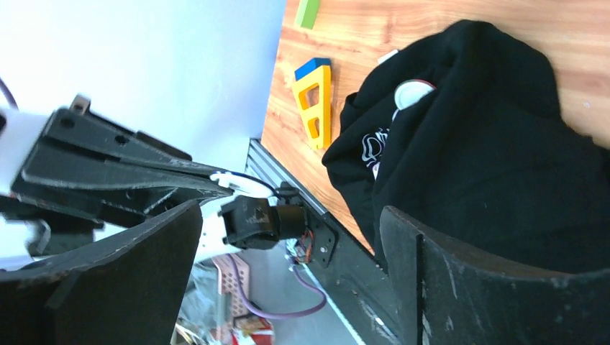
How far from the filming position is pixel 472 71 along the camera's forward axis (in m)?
0.25

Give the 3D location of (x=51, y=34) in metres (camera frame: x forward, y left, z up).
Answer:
(0.526, 0.431, 0.235)

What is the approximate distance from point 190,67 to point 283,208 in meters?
0.37

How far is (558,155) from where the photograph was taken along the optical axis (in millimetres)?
218

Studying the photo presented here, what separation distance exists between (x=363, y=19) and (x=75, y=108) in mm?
378

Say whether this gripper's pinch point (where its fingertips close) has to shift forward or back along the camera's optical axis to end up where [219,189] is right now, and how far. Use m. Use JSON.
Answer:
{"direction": "forward", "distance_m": 0.050}

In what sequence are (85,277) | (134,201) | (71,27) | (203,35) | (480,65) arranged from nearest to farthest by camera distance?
(85,277)
(134,201)
(480,65)
(71,27)
(203,35)

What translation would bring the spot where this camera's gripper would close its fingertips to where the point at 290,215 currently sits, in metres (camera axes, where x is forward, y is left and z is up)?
(0.382, 0.014, -0.058)

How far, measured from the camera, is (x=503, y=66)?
10.16 inches

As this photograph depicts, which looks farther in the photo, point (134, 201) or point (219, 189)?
point (134, 201)

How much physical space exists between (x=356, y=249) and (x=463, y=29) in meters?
0.31

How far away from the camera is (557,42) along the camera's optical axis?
0.809 ft

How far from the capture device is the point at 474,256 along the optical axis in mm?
80

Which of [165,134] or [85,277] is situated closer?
[85,277]

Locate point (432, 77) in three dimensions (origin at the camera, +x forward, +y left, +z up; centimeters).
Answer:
(29.3, -12.5, 8.8)

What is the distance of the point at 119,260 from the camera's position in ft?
0.27

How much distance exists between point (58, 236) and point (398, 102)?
0.35 meters

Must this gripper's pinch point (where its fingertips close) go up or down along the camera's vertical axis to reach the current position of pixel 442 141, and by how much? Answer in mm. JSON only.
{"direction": "up", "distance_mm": 42}

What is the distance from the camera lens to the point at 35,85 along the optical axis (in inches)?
21.49

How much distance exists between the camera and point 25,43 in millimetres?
516

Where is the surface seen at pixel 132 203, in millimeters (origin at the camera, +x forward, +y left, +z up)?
(225, 124, -24)

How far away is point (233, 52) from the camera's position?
68.3 cm

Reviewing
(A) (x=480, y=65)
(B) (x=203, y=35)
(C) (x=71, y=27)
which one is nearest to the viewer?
(A) (x=480, y=65)

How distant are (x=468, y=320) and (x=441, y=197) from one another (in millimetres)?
190

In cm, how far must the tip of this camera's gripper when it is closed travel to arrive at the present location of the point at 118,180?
12.3

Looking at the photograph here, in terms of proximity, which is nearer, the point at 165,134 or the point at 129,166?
the point at 129,166

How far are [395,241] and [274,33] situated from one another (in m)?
0.68
